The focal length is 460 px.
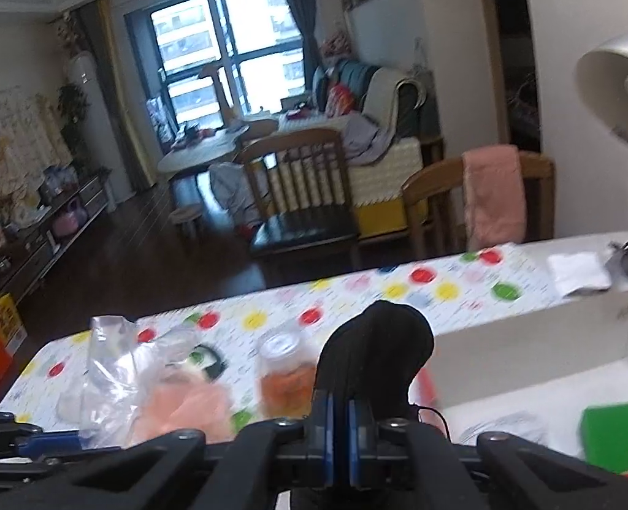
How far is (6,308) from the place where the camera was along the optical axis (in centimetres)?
244.8

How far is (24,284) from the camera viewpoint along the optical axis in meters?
2.849

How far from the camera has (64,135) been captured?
13.490 ft

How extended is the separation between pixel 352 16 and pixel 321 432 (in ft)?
14.384

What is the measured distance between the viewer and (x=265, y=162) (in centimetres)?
209.1

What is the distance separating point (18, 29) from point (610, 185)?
495.8cm

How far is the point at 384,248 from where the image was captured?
231.1 cm

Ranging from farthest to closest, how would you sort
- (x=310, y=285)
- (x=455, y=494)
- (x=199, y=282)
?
1. (x=199, y=282)
2. (x=310, y=285)
3. (x=455, y=494)

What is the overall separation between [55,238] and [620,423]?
4109mm

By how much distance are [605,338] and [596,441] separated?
0.492 ft

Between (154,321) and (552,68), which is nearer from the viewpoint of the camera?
(154,321)

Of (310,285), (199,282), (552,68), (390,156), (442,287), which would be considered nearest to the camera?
(442,287)

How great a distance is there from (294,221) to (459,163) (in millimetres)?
949

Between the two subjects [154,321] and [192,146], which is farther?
[192,146]

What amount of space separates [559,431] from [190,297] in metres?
2.323

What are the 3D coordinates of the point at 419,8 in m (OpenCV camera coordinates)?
(0.489, -1.217, 1.964)

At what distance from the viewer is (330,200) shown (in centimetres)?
210.7

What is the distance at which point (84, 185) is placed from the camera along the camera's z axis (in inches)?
160.91

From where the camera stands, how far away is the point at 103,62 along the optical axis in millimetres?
4364

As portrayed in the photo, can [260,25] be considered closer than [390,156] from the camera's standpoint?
No

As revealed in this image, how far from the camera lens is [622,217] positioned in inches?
34.06

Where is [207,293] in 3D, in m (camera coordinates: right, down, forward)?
(-0.598, 0.209, 2.522)

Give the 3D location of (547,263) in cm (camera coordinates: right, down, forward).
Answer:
(39.7, 0.9, 70.8)
